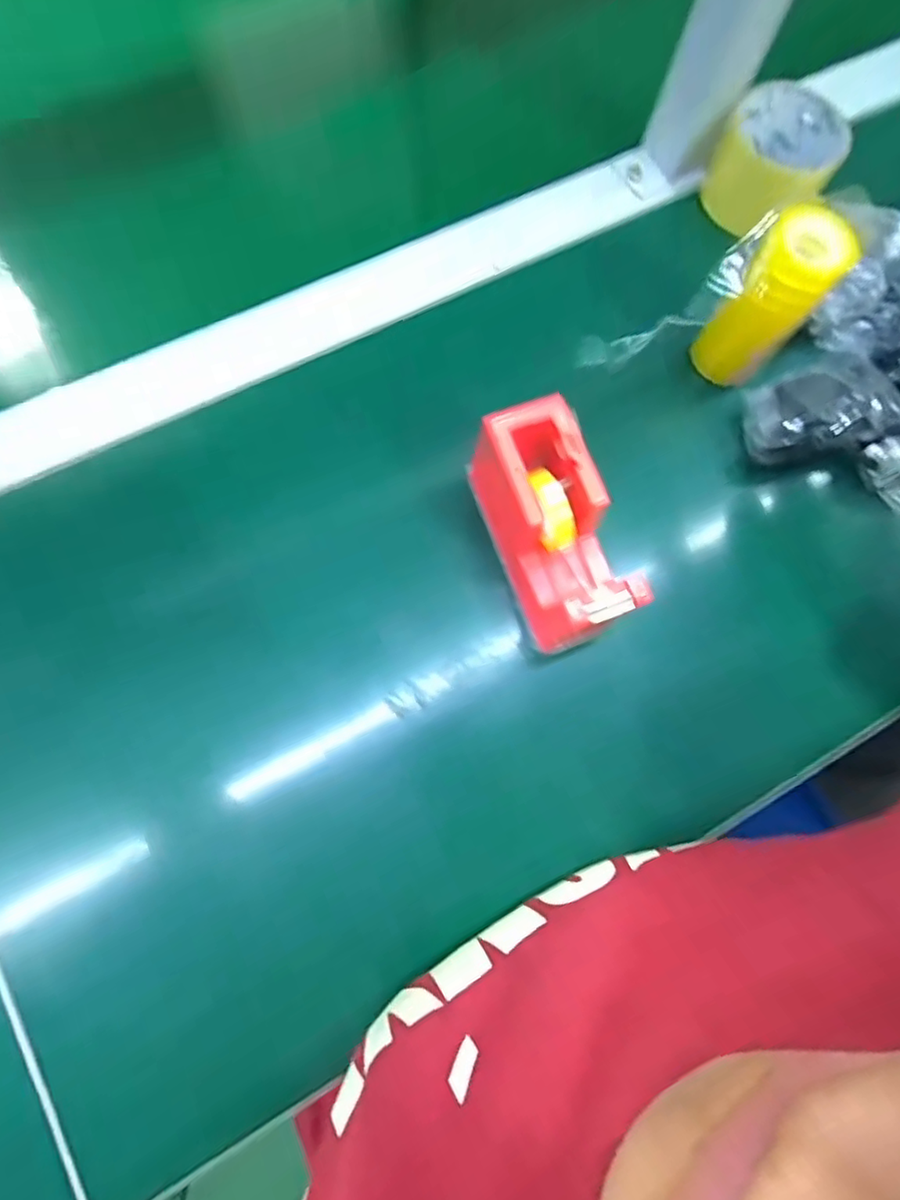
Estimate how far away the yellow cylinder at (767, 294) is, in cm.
38.2
